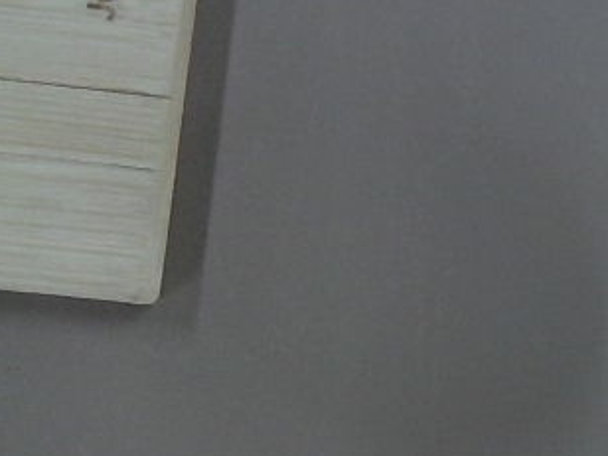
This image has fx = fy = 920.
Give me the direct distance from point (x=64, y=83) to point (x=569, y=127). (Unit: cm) 15.9
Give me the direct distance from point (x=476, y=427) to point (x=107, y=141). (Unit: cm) 14.6
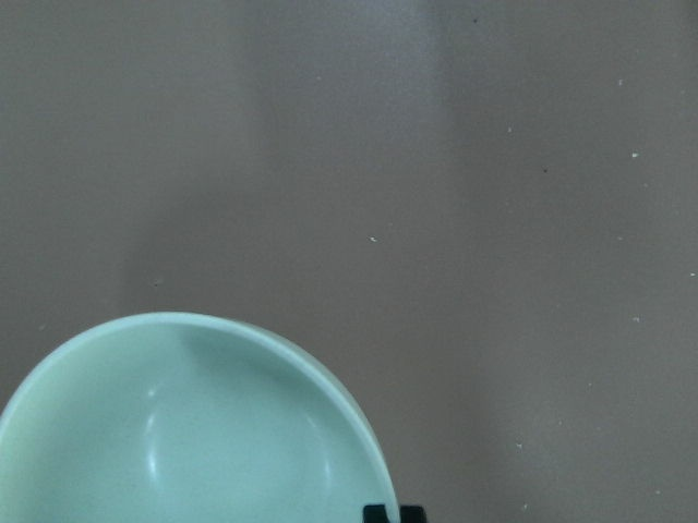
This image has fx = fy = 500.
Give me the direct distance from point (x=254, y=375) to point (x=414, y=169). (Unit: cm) 13.4
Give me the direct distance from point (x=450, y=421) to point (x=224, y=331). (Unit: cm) 13.4
